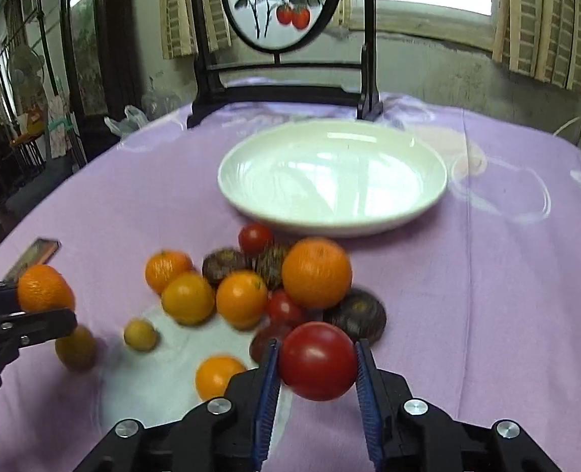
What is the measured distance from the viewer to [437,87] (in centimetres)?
92.2

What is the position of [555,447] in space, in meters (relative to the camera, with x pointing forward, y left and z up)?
(0.106, -0.167, -0.131)

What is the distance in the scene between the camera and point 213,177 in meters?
0.399

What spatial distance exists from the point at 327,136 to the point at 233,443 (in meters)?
0.422

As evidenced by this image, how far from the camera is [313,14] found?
394 mm

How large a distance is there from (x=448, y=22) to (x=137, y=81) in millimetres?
1500

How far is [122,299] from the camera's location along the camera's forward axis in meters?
0.256

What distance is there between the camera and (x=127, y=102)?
1402mm

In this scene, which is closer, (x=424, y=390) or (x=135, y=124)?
(x=424, y=390)

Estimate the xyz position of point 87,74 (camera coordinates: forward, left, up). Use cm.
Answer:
(129.7, 114.7, 93.4)

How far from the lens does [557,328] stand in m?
0.173

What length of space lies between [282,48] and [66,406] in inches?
22.62

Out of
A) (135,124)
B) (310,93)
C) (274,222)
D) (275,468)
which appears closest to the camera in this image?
(275,468)

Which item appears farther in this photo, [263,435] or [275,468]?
[275,468]

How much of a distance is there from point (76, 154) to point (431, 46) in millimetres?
1991

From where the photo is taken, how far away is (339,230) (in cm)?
25.3

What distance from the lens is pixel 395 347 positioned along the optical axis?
19.5 centimetres

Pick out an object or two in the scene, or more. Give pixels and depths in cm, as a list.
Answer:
- black framed ornament stand (284, 21): 44.1 cm
- empty white oval plate (332, 178): 36.0 cm
- red tomato (318, 361): 9.9 cm
